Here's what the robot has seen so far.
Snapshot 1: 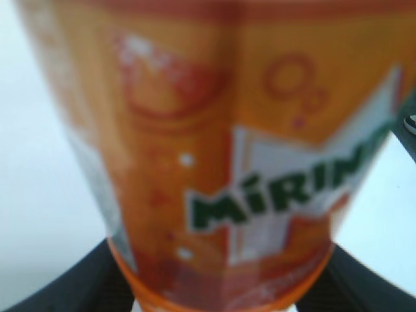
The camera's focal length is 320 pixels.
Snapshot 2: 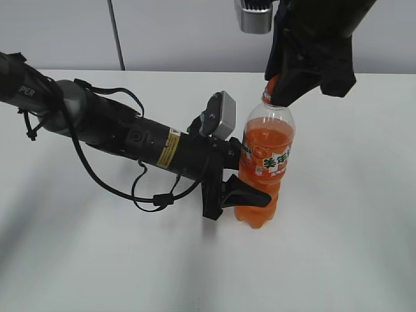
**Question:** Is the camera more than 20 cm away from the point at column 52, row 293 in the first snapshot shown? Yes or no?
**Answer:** no

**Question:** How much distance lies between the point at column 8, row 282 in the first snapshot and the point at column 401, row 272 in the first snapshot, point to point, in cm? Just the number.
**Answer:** 20.2

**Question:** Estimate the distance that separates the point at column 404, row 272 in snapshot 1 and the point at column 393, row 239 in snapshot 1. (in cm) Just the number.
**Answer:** 2.0

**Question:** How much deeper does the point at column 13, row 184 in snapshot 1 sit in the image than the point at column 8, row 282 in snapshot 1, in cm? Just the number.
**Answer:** 3.1

